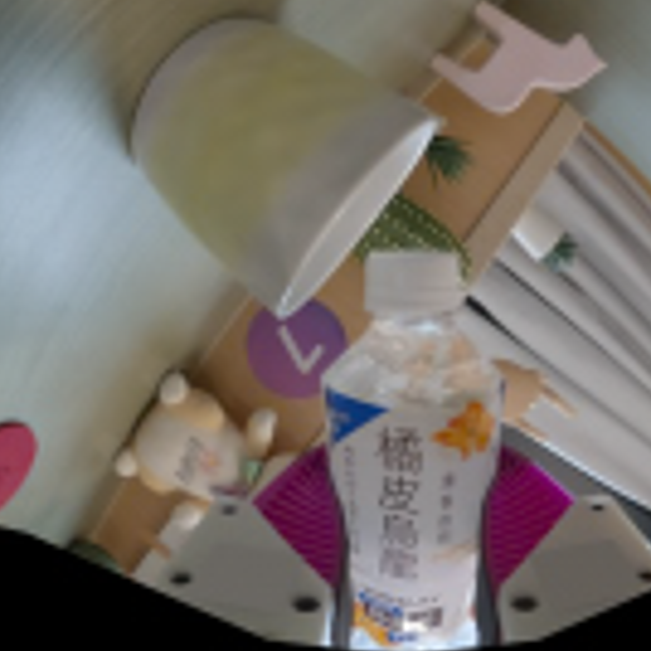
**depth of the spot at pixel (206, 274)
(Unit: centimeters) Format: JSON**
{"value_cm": 31.5}

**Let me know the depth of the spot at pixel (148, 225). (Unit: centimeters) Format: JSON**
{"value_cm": 19.3}

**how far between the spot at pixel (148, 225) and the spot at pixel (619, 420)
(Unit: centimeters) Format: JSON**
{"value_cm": 102.1}

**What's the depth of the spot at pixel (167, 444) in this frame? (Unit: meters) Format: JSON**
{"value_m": 0.387}

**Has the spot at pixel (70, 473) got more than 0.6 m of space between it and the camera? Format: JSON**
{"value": false}

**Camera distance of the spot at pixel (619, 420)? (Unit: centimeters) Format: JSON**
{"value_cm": 80.8}

